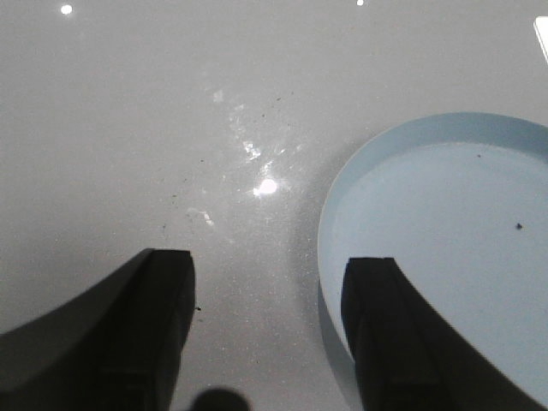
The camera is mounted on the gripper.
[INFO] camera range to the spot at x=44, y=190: 10.3 inches
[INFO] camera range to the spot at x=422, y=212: 9.6 inches
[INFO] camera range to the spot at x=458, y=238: 9.3 inches
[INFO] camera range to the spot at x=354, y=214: 9.7 inches
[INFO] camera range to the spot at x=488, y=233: 9.3 inches
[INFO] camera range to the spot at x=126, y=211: 9.9 inches
